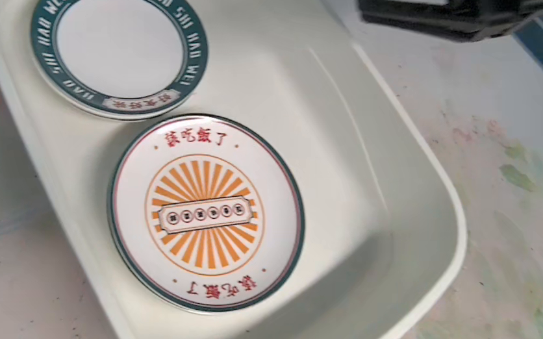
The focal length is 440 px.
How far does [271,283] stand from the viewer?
1.265 feet

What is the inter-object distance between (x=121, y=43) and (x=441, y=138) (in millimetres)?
408

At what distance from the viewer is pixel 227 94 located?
48.8 centimetres

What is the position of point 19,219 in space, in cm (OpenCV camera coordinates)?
(-22.2, 4.1, 34.9)

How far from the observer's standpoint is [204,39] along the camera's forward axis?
472mm

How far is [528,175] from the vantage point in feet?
2.071

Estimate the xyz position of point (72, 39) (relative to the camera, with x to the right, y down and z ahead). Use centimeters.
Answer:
(-20.5, -12.3, 42.1)

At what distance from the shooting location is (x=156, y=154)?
1.327ft

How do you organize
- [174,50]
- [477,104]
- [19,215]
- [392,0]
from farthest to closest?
[477,104] → [174,50] → [19,215] → [392,0]

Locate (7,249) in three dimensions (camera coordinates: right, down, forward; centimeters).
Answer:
(-22.4, 6.3, 33.5)

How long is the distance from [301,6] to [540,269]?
395 millimetres

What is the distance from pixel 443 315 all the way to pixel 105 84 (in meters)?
0.410

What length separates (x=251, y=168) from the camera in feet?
1.448

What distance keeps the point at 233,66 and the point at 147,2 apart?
11.7cm

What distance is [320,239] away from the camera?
1.498ft

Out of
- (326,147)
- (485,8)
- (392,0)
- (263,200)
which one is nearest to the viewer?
(485,8)

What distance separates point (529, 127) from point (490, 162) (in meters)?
0.108

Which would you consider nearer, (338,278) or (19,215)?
(19,215)

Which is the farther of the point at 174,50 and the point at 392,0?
the point at 174,50

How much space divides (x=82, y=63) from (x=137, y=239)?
0.179m

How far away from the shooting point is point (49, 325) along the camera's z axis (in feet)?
1.065

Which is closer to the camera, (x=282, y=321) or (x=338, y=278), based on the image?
(x=282, y=321)

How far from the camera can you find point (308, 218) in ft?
1.512
